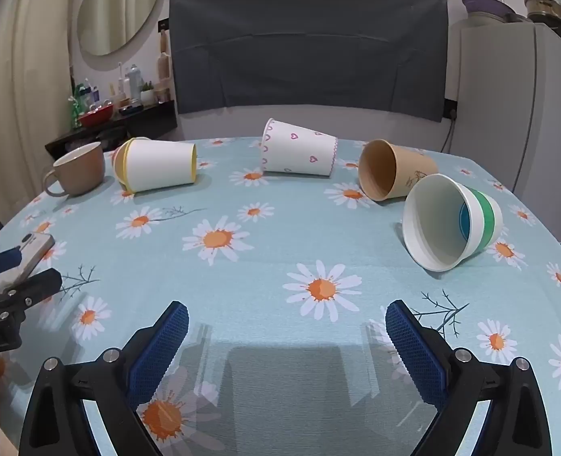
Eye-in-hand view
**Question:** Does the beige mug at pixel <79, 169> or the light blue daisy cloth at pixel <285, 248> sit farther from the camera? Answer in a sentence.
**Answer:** Out of the beige mug at pixel <79, 169> and the light blue daisy cloth at pixel <285, 248>, the one further from the camera is the beige mug.

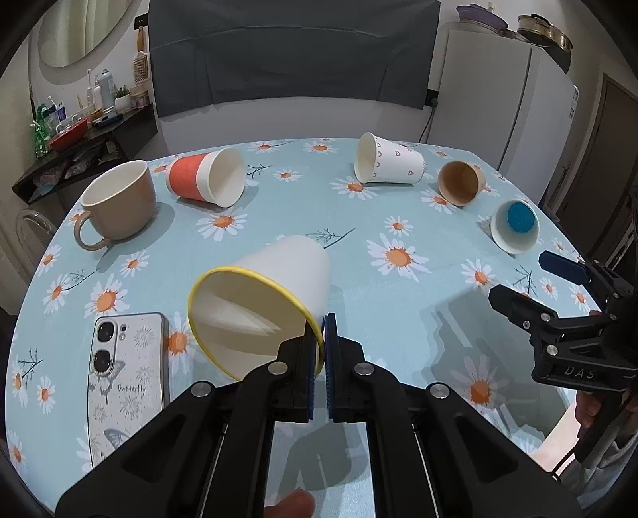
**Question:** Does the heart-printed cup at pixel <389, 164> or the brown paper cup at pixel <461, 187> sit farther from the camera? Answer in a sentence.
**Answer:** Out of the heart-printed cup at pixel <389, 164> and the brown paper cup at pixel <461, 187>, the one further from the camera is the brown paper cup.

